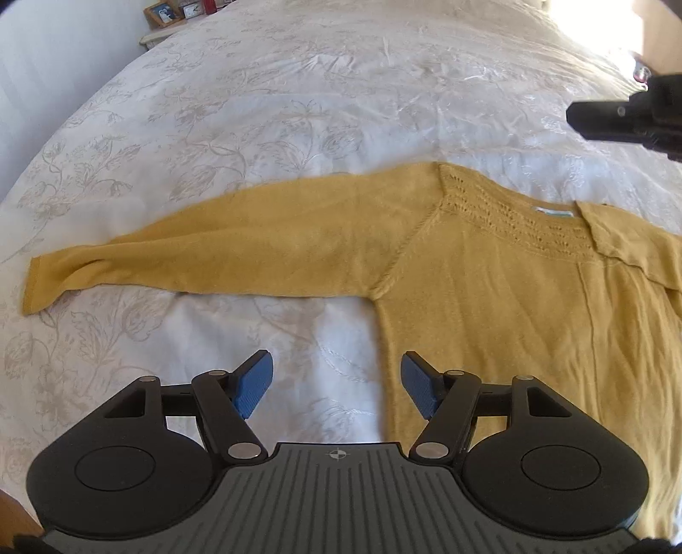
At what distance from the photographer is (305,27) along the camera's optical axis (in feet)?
2.032

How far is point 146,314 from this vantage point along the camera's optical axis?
0.256 metres

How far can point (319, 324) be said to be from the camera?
0.254m

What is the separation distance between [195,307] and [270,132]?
0.245 meters

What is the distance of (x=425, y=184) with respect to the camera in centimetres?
32.1

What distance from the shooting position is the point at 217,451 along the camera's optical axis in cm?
6.1

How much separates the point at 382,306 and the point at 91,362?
0.275m

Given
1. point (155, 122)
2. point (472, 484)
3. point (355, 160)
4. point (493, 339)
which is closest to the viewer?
point (472, 484)

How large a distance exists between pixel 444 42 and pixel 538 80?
0.249 metres

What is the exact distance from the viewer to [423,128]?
0.373 meters

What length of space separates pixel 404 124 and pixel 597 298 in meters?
0.318

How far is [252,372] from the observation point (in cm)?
11.9

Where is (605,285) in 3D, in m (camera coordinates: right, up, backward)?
(0.291, -0.001, -0.250)

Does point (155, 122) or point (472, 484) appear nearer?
point (472, 484)

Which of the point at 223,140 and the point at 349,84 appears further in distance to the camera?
the point at 349,84

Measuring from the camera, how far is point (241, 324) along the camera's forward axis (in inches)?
9.98

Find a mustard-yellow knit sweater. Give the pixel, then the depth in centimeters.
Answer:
(489, 277), 26.5 centimeters

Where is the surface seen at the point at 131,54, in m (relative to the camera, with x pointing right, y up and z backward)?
(-1.091, 1.221, -1.070)
